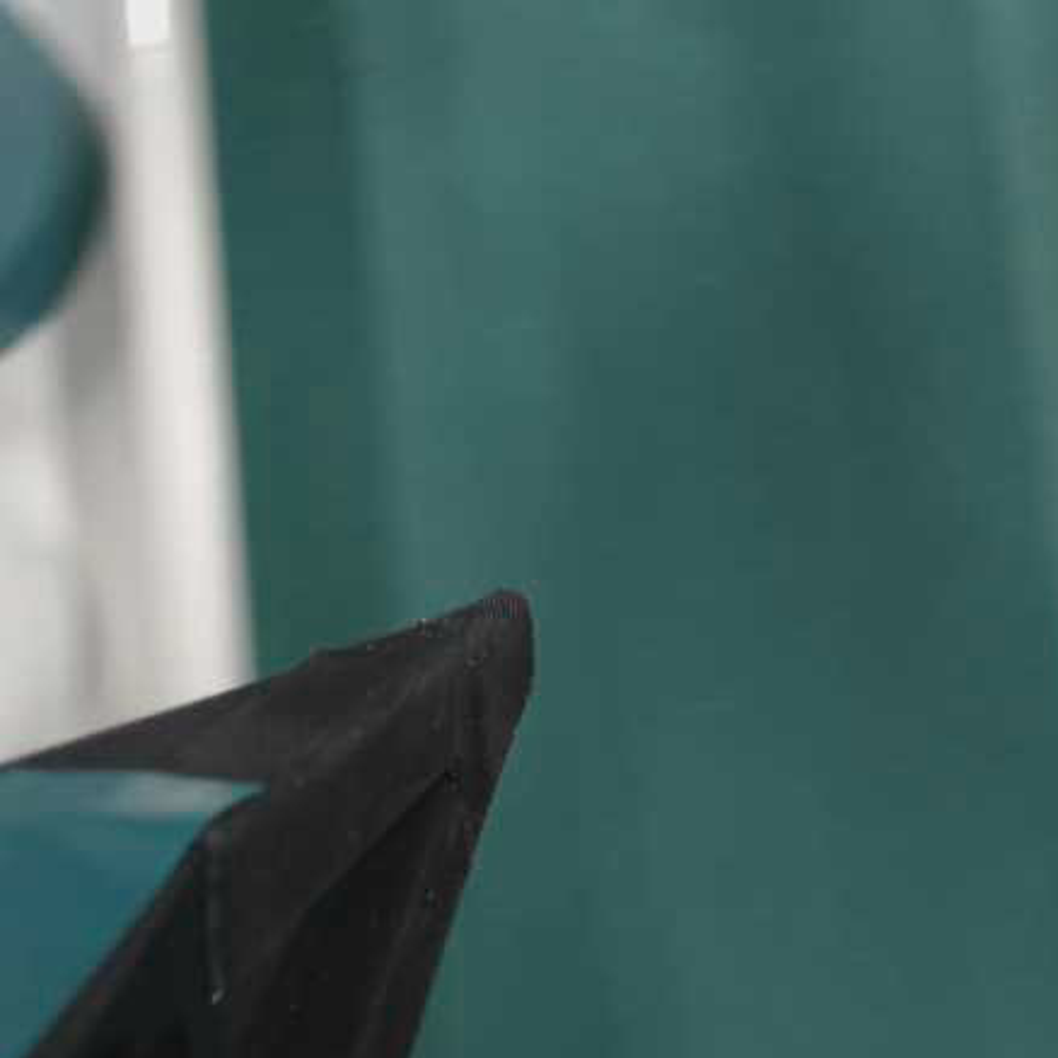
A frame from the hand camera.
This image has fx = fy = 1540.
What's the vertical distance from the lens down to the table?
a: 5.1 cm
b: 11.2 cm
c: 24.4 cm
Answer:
c
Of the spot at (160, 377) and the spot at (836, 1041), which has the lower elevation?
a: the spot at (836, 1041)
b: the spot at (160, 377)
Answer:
a
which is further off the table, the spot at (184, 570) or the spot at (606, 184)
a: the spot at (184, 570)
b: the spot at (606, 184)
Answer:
a
